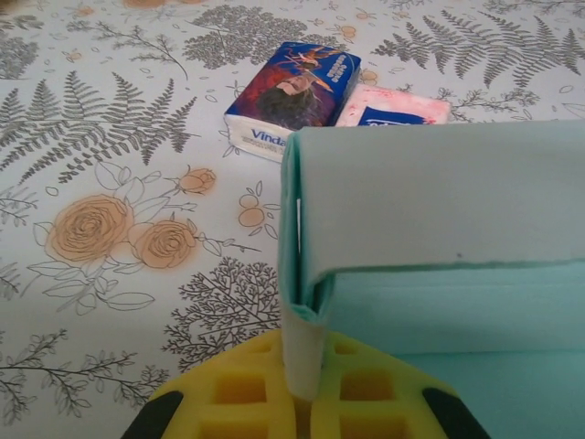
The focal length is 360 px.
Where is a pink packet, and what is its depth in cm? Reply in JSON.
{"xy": [393, 106], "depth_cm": 18.0}
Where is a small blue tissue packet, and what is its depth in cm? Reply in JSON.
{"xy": [298, 87], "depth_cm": 18.9}
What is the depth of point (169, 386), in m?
0.065
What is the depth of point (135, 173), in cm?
19.5
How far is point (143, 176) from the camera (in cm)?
19.4
